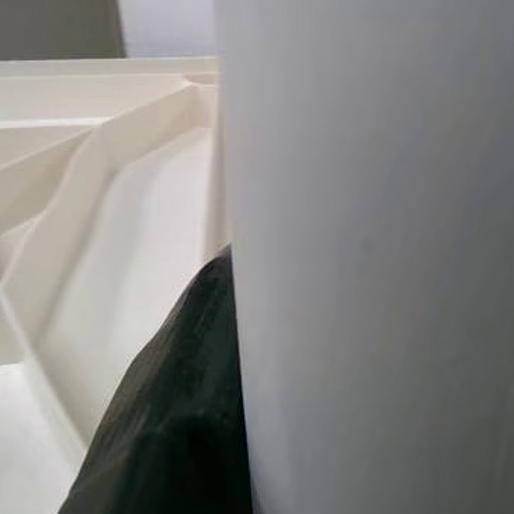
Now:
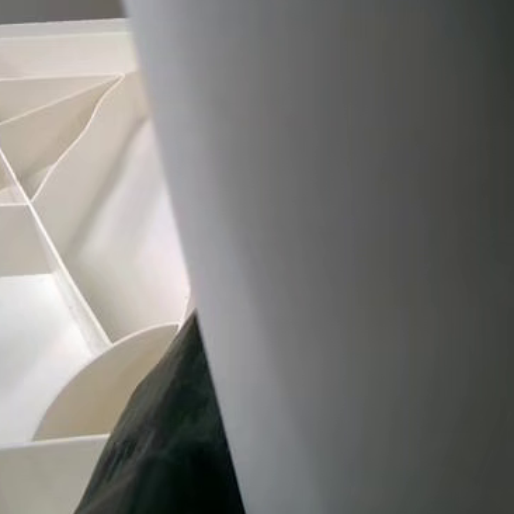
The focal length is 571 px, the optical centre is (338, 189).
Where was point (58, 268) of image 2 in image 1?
[27, 358]
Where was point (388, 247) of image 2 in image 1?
out of view
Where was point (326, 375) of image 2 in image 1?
out of view
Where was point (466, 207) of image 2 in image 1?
out of view
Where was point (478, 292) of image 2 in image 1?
out of view
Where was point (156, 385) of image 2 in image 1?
on the gripper
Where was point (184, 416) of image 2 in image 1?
on the gripper
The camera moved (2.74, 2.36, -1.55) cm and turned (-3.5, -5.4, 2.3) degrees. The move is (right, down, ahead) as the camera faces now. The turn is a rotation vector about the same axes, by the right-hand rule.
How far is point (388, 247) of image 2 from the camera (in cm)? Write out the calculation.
Match in image 1: out of view, so can't triangulate
Depth by eye ≈ 5.0 cm
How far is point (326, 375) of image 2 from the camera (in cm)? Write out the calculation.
Match in image 1: out of view, so can't triangulate
Depth by eye ≈ 5.6 cm
